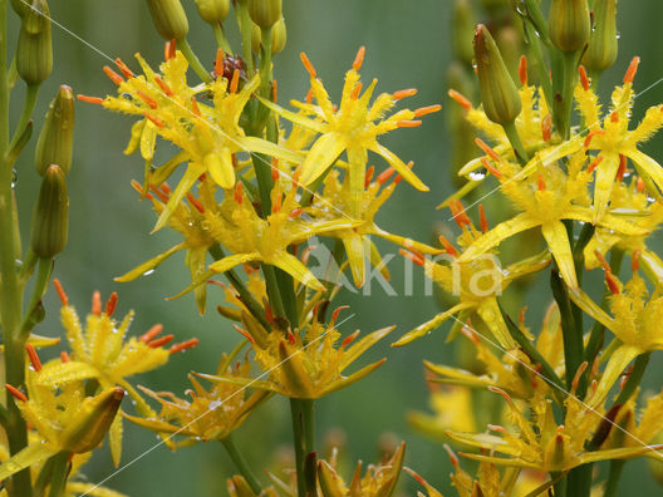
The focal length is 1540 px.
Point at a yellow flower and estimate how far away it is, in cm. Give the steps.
Position in the image: (187, 122)
Edges: (107, 72), (298, 162)
Size in the image = √((298 − 107)² + (162 − 72)²) = 211 px
True size ≈ 1.6 cm
Distance from the camera = focal length × true size / size in the image = 1540 × 1.6 / 211 = 11.7 cm
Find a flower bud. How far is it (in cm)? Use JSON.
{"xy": [495, 80], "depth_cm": 11.8}
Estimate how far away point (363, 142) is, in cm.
12.3
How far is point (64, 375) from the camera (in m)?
0.122
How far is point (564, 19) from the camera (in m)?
0.117
